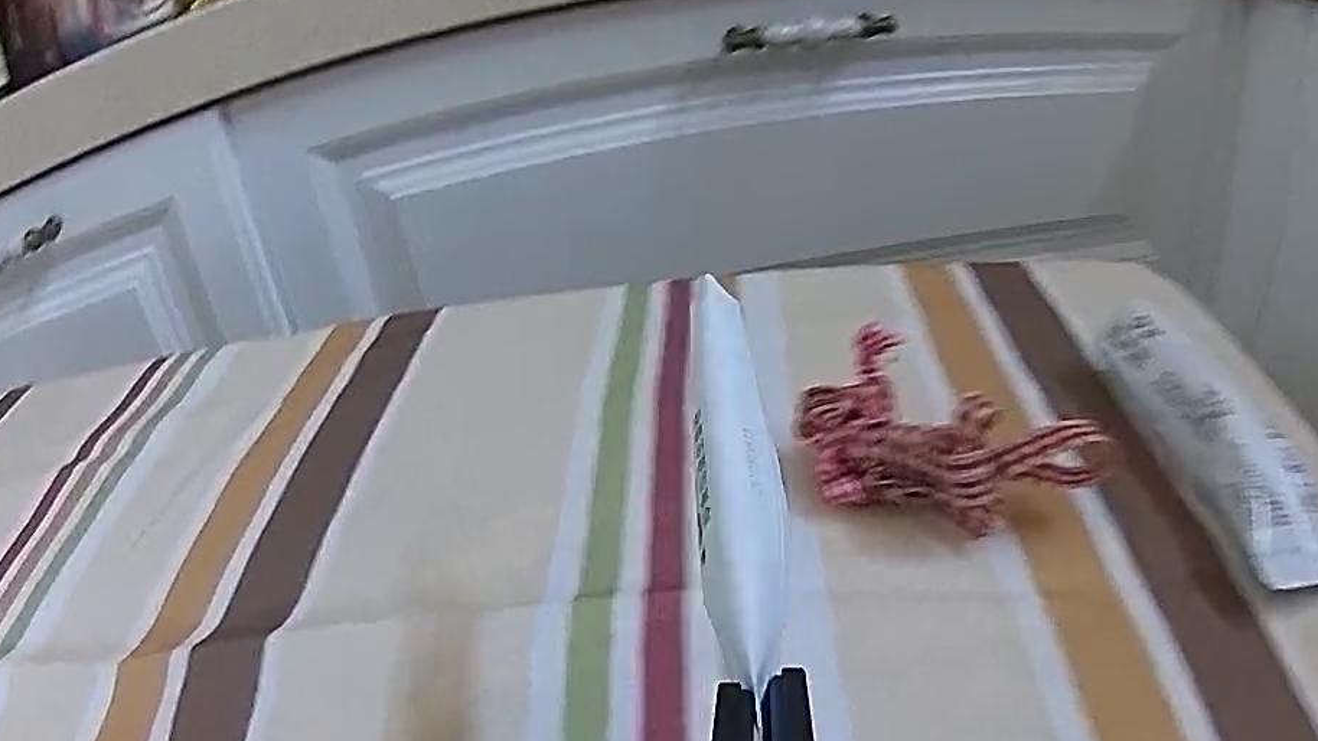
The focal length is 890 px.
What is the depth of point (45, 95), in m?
0.390
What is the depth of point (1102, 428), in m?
0.294
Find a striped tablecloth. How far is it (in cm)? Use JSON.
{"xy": [199, 676], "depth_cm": 22.8}
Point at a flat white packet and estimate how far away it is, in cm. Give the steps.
Location: (743, 475)
Edges: (692, 487), (781, 483)
Apparent size = sqrt((781 - 692)**2 + (487 - 483)**2) = 89 px
True size ~ 1.4 cm
Depth = focal length * true size / apparent size = 890 * 1.4 / 89 = 14.0 cm
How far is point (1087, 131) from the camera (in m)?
0.643
